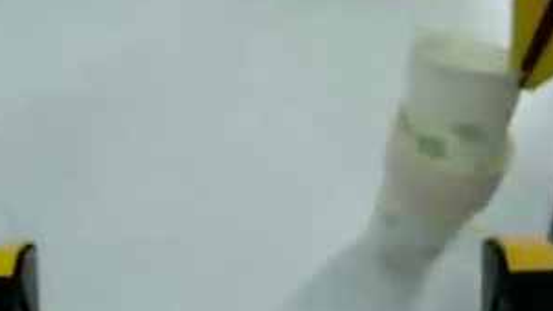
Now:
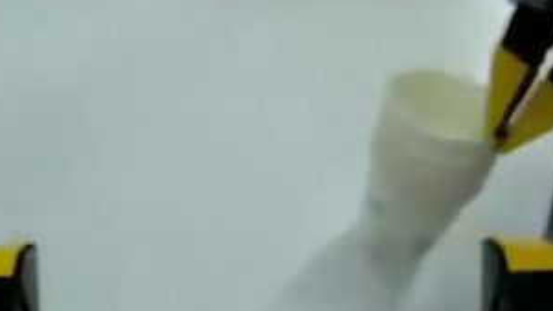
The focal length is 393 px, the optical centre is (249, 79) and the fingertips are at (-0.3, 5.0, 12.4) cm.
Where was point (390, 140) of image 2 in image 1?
[403, 149]
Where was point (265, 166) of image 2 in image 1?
[275, 176]
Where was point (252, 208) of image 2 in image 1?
[263, 218]
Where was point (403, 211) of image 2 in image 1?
[415, 221]
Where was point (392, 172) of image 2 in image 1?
[404, 181]
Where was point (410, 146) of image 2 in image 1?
[423, 149]
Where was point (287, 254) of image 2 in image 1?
[298, 263]
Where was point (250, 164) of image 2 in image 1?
[260, 174]
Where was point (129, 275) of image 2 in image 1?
[138, 281]
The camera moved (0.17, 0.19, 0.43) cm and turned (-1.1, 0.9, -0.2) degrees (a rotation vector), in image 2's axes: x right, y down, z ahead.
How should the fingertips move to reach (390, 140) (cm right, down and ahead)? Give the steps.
In image 1: (403, 149)
Lens distortion: too large to triangulate
Depth by eye: about 18.9 cm
Right of the camera: about 7.2 cm
Down from the camera: about 3.1 cm
Offset = (right, down, depth) - fingertips = (7.2, 3.1, 18.9) - (-0.3, 5.0, 12.4) = (7.5, -1.9, 6.5) cm
Would the fingertips close on that exact spot? no
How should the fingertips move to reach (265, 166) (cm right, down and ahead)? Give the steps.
In image 1: (275, 176)
Lens distortion: small
Corrected for the turn = (275, 176) rotated by (1.1, -0.9, 0.2) degrees = (268, 168)
Disparity in x = 268 - 265 = 3 px, too small to triangulate
Depth by eye: about 30.9 cm
Right of the camera = (x - centre x) * depth / focal length = (265 - 249) * 30.9 / 393 = 1.3 cm
Down from the camera = (y - centre y) * depth / focal length = (166 - 79) * 30.9 / 393 = 6.8 cm
Offset = (right, down, depth) - fingertips = (1.3, 6.8, 30.9) - (-0.3, 5.0, 12.4) = (1.6, 1.8, 18.5) cm
Would the fingertips close on that exact spot? no
